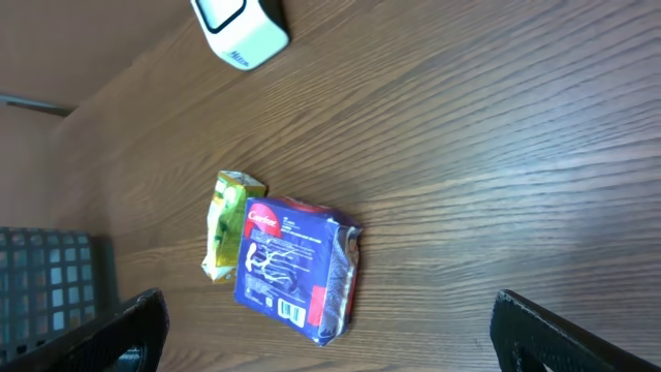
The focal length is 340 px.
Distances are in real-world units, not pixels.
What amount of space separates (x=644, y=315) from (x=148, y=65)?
0.749 metres

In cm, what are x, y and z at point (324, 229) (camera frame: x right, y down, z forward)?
(-0.2, 4.1, 30.6)

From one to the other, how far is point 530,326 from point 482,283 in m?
0.229

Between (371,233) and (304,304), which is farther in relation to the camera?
(371,233)

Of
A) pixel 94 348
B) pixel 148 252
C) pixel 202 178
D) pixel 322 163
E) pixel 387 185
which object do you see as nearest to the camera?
pixel 94 348

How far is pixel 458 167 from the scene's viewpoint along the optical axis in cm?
30.0

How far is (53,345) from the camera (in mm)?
63

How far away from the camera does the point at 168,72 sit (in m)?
0.583

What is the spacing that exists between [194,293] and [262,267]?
0.224 metres

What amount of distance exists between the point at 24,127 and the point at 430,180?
1086 mm

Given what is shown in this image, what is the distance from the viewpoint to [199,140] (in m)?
0.518

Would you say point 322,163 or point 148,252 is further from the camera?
point 148,252

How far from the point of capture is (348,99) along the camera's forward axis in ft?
1.216

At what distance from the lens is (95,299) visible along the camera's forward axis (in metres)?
0.596

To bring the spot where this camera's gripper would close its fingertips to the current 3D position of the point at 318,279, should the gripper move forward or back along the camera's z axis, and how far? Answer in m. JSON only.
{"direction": "forward", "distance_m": 0.210}

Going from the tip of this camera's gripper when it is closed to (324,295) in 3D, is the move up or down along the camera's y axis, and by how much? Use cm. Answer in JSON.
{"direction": "down", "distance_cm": 6.5}

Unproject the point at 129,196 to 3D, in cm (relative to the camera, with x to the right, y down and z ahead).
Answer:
(-37.6, 2.4, 63.3)

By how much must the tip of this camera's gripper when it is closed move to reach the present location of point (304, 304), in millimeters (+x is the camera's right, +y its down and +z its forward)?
(-21, 77, 216)

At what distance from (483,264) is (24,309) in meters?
0.653

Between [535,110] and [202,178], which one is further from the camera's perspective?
[202,178]

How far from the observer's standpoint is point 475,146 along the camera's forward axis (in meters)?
0.293

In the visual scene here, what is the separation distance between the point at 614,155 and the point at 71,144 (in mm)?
1013

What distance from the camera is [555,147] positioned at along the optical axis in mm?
260

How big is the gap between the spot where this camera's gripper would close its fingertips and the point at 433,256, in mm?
236

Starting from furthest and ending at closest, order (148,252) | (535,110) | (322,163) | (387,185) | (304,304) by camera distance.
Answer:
(148,252), (322,163), (387,185), (304,304), (535,110)

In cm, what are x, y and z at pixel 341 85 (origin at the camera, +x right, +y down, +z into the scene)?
(1.6, -11.2, 37.7)

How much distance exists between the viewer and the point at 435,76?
0.317m
